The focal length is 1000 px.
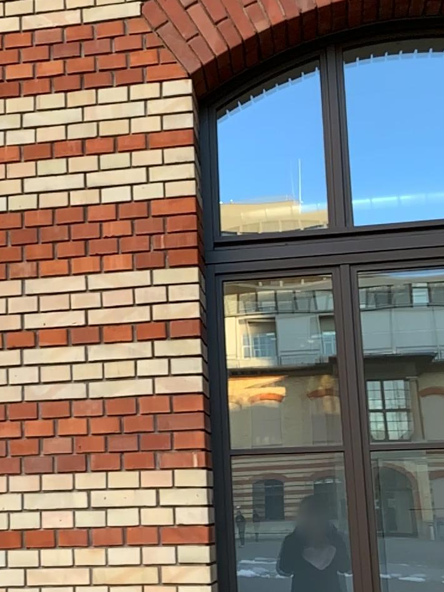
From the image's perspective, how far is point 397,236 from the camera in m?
4.07

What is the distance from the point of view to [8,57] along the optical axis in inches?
164

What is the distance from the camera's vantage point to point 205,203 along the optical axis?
409cm

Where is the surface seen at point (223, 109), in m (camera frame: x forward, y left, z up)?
(4.26, -0.01, 0.79)

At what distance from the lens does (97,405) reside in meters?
3.81

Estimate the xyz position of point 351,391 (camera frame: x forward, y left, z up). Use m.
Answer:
(3.98, -0.51, -0.38)

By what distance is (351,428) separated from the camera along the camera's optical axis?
3.95 meters

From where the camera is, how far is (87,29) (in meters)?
4.15

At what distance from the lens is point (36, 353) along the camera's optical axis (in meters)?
3.87

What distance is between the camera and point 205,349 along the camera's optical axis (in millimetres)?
3839

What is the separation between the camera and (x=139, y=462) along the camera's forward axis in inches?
148
